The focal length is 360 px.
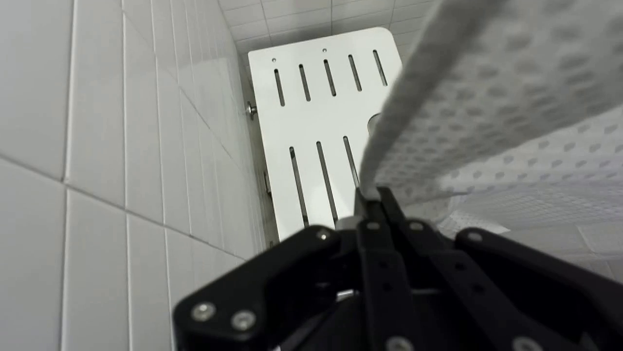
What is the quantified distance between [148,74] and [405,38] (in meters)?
1.31

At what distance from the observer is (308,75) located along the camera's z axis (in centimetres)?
130.0

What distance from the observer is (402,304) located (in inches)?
3.19

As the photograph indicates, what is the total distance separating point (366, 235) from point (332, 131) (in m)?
1.11

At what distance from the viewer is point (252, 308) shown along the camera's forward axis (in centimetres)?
8.8

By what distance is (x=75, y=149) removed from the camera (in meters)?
0.27

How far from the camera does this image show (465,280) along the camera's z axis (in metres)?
0.09

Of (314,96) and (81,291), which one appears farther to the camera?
(314,96)

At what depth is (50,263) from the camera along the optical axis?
8.75 inches

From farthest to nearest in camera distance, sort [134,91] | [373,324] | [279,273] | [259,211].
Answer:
[259,211]
[134,91]
[279,273]
[373,324]

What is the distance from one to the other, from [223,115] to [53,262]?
662mm

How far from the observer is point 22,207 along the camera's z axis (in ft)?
0.69

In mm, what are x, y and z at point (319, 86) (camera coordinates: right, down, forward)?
(26, -324, 1285)

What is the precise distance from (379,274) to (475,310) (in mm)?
24

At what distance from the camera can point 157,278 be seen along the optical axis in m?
0.35

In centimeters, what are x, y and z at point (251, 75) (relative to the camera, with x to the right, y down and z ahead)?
(-23.1, -38.5, 136.5)

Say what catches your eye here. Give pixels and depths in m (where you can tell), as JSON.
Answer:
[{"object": "shower curtain", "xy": [486, 107]}, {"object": "white slatted shower bench", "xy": [311, 122], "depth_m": 1.236}]

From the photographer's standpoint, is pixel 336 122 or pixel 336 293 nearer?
pixel 336 293
